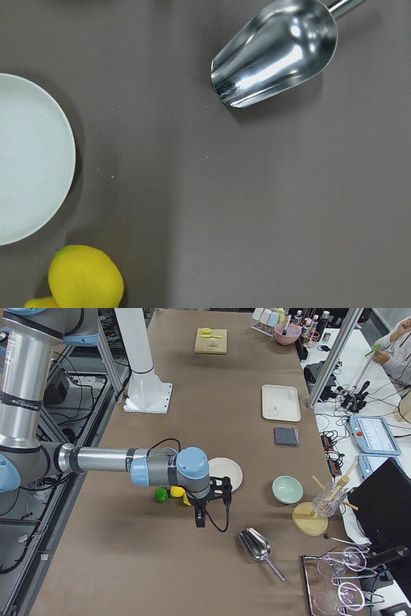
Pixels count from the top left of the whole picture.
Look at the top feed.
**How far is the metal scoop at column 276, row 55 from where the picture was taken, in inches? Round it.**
From where the picture was taken, the metal scoop at column 276, row 55 is about 13 inches away.

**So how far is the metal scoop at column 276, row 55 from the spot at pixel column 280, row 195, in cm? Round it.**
Between the metal scoop at column 276, row 55 and the spot at pixel column 280, row 195, the distance is 17 centimeters.

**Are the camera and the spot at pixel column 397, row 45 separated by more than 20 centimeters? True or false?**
True.

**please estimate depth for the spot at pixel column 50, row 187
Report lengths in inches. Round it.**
From the viewpoint of this photo, the spot at pixel column 50, row 187 is 14 inches away.

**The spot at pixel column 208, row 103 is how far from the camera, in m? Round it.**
The spot at pixel column 208, row 103 has a depth from the camera of 0.37 meters.

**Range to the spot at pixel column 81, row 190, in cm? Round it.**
The distance between the lens and the spot at pixel column 81, row 190 is 36 centimeters.

